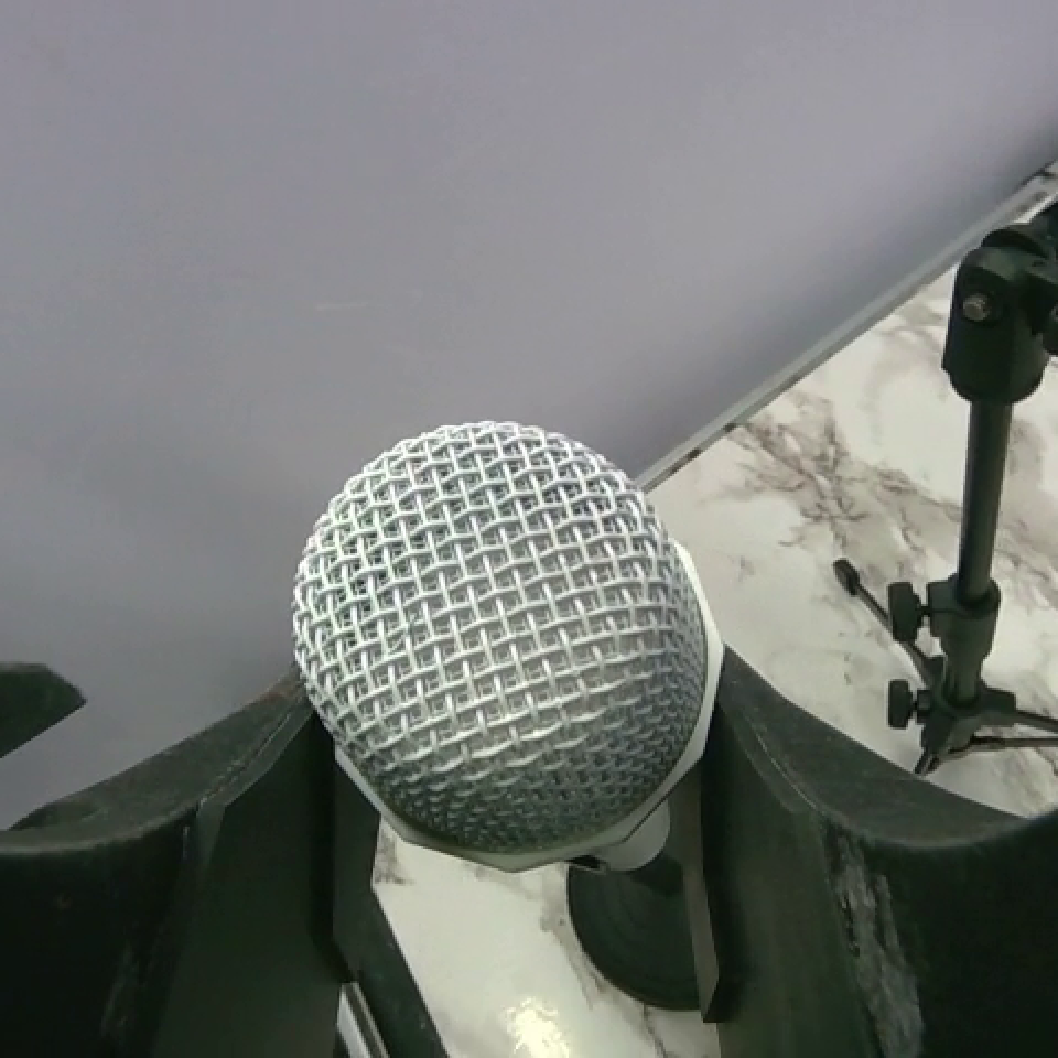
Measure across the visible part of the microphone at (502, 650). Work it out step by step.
Physical size ≈ 4.2 cm
Opposite edges: (445, 851), (563, 438)
Size in the image = √((563 - 445)² + (851 - 438)²) = 430 px
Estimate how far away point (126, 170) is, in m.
0.338
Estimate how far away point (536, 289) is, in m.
0.477
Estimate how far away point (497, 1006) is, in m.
0.420
